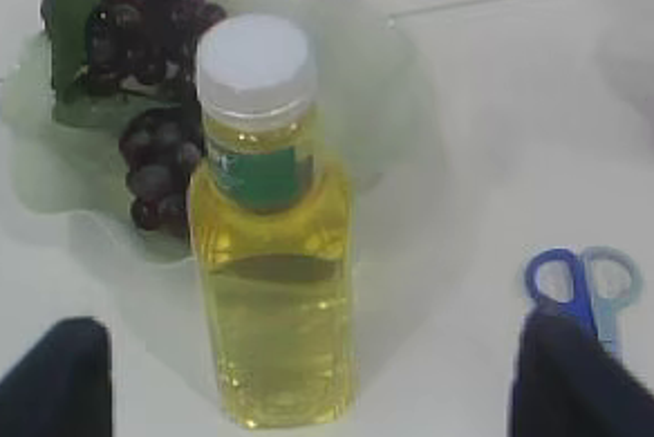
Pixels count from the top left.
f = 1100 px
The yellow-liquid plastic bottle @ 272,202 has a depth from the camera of 38.9 cm.
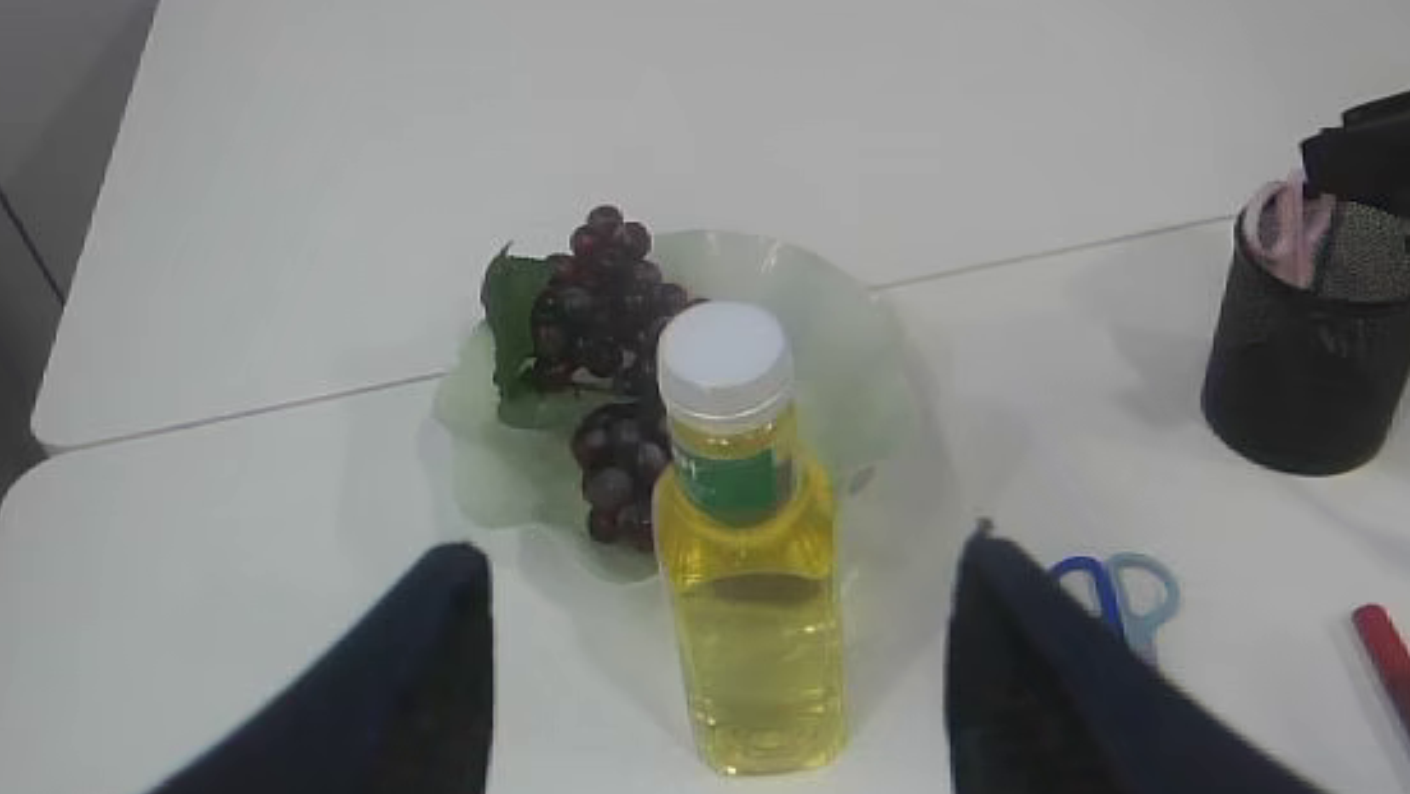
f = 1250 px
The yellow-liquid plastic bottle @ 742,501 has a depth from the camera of 38.8 cm.
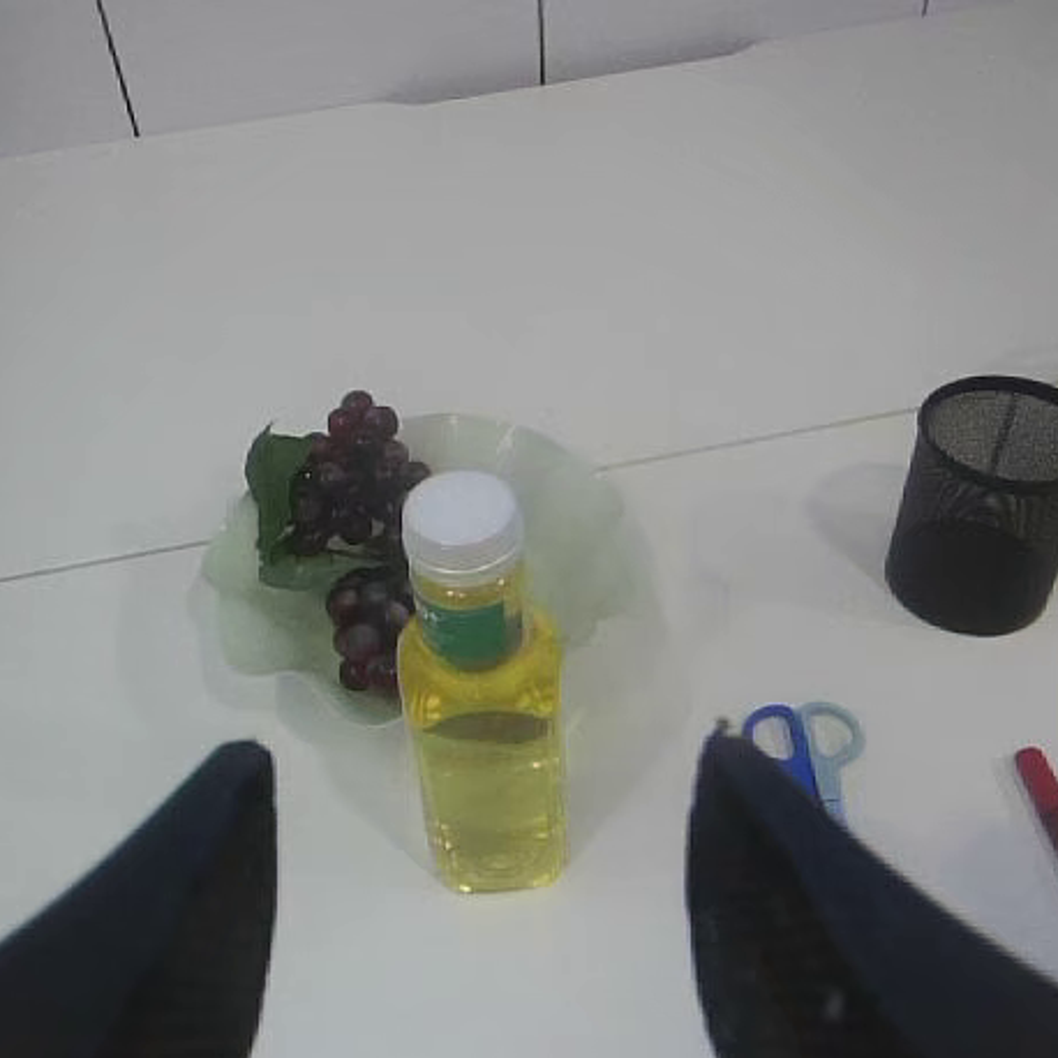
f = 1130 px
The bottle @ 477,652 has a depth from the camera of 39.6 cm.
